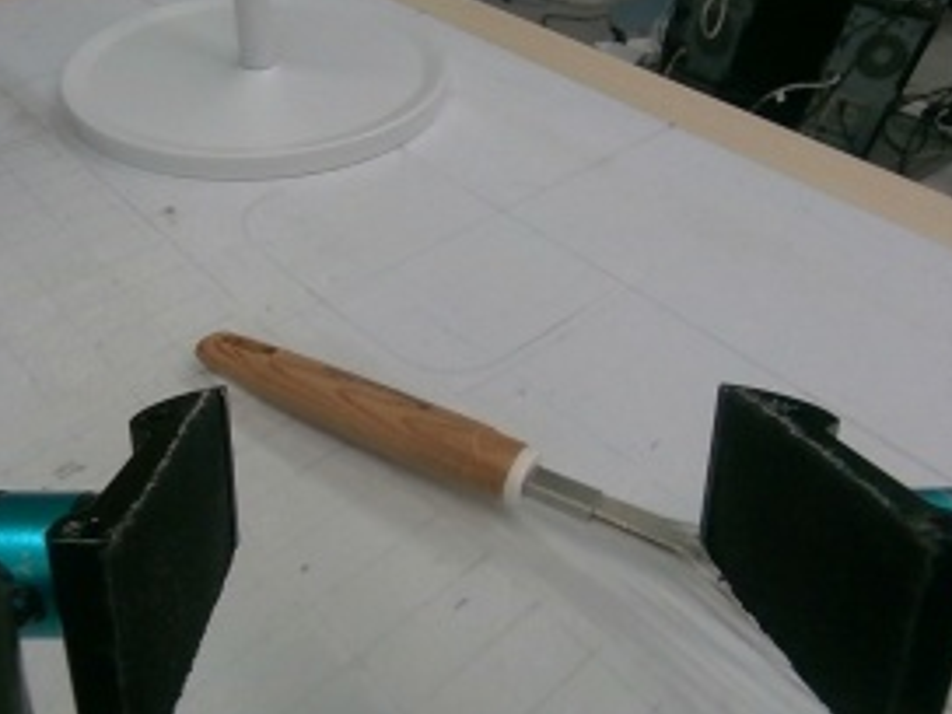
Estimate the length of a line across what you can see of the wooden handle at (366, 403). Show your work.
True size ≈ 2.0 cm
Opposite edges: (351, 443), (375, 381)
Apparent size = sqrt((375 - 351)^2 + (443 - 381)^2) = 66 px
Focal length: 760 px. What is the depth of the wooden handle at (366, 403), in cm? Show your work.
Distance = focal length * true size / apparent size = 760 * 2.0 / 66 = 23.0 cm
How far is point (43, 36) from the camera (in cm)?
46.9
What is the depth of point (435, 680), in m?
0.190
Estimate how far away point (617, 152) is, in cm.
37.7
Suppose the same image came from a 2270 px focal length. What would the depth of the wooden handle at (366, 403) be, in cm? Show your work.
Distance = focal length * true size / apparent size = 2270 * 2.0 / 66 = 68.8 cm
